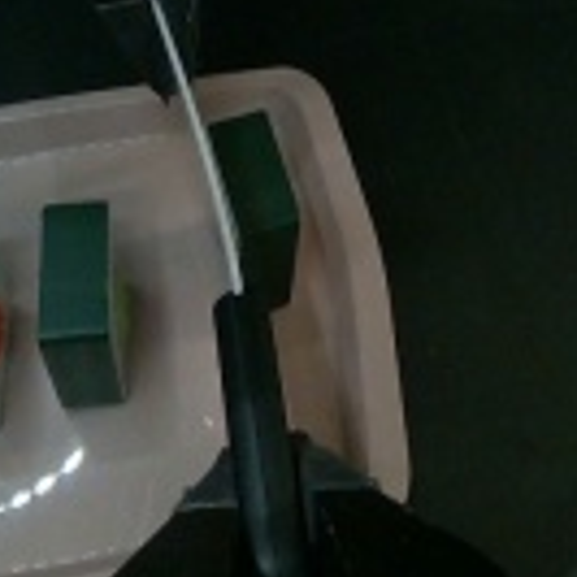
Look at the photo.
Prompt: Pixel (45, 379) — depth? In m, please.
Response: 0.232 m

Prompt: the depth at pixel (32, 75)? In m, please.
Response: 0.293 m

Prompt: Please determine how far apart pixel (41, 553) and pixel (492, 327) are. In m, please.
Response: 0.164 m

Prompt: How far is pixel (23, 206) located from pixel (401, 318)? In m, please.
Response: 0.148 m

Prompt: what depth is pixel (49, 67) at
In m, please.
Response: 0.295 m

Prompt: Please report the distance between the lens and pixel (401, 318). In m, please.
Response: 0.246 m

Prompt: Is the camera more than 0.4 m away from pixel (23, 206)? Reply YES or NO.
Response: NO

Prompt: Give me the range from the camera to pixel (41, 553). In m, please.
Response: 0.204 m

